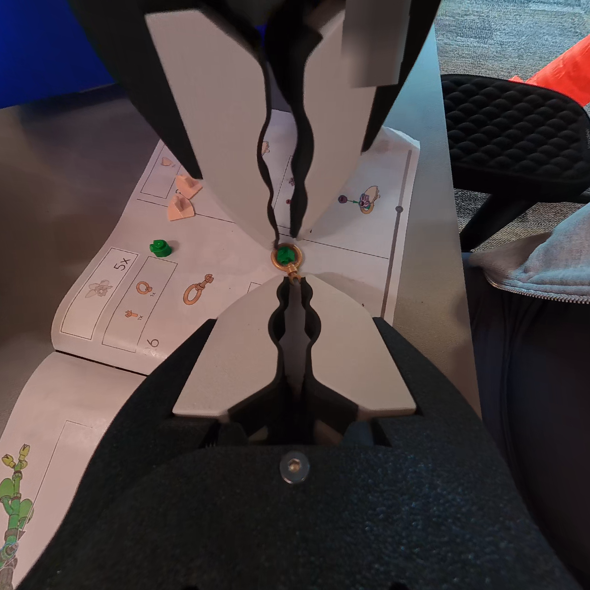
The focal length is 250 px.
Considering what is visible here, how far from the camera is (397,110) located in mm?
185

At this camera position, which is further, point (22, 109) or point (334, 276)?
point (22, 109)

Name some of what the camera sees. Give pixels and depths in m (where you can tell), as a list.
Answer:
- instruction booklet [223,255]: 0.150 m
- gold ring [286,255]

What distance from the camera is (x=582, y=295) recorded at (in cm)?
18.1

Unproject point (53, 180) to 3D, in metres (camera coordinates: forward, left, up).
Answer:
(0.160, 0.157, 0.074)

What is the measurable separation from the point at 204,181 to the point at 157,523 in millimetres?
95

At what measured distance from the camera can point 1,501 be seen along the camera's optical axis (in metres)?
0.114

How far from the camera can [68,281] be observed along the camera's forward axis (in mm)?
144

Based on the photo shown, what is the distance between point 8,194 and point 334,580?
0.246 meters

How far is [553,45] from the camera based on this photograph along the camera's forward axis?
1.248 metres

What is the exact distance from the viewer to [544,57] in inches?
48.23

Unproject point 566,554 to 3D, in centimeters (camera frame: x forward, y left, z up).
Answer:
(18.3, -20.0, -19.1)

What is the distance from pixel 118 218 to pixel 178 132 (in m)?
0.108

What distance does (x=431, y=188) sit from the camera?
6.59 inches

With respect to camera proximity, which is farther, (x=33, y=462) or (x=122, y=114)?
(x=122, y=114)

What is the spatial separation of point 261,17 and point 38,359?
0.184 meters

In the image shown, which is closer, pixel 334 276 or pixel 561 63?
pixel 334 276

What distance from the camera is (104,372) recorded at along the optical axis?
0.131 m
